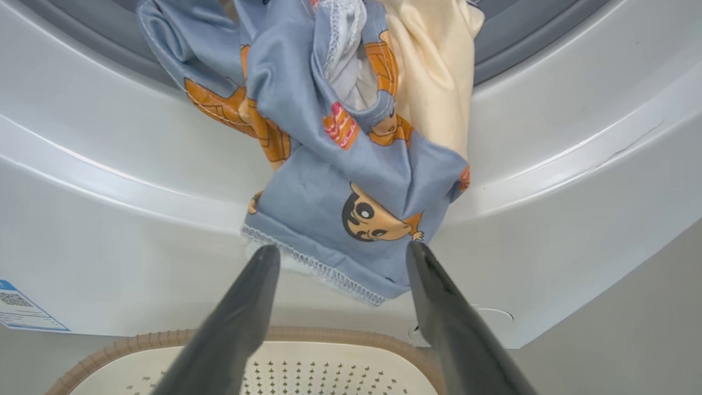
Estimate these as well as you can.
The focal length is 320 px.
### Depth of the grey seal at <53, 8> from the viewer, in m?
0.143 m

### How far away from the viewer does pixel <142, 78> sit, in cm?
16.0 cm

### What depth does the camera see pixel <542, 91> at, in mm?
170 mm

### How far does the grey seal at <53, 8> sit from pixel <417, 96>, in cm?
17.3 cm

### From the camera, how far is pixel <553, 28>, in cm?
14.5 cm

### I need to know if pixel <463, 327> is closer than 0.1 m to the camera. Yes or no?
yes

